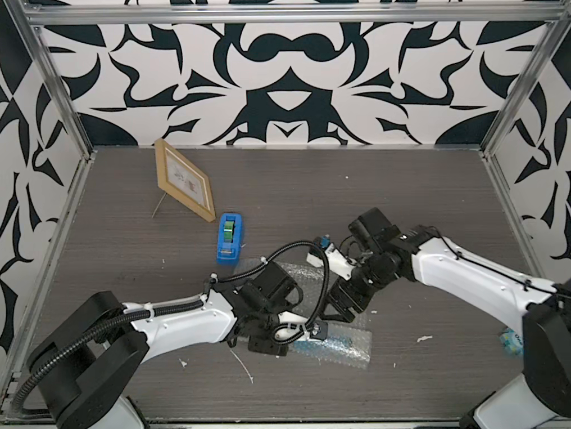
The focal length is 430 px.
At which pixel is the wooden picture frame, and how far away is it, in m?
(179, 177), 1.022 m
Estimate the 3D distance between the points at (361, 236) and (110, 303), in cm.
42.6
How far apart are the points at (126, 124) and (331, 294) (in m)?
0.775
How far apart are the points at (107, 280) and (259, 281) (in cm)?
44.7
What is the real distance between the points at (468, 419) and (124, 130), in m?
1.061
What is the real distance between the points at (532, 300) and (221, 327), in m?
0.392
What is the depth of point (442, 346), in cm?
88.3
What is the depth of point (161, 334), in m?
0.501
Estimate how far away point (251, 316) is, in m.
0.640
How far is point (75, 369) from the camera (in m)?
0.455
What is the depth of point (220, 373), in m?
0.841
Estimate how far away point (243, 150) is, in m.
1.255
